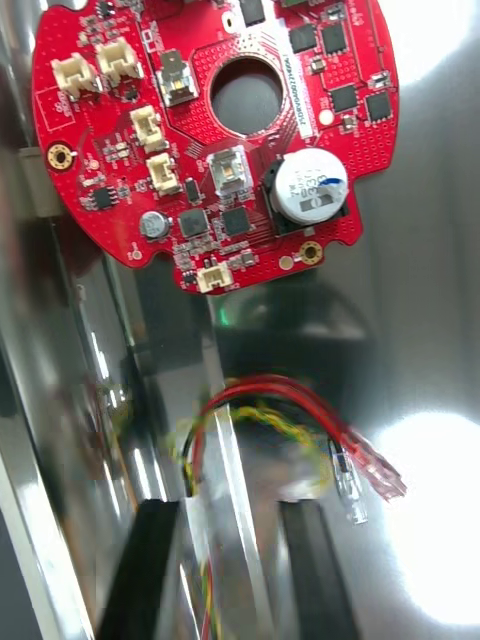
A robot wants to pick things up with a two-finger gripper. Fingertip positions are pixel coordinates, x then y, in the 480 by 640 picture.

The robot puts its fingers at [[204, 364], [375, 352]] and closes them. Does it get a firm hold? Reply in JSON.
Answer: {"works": false, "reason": "misses"}

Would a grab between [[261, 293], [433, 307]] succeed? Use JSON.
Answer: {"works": false, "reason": "misses"}

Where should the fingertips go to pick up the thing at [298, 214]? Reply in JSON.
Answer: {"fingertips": [[295, 269], [298, 115]]}

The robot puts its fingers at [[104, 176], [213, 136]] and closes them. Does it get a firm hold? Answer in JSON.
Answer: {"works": true}

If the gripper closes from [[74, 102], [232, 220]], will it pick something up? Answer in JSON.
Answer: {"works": false, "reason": "blocked"}

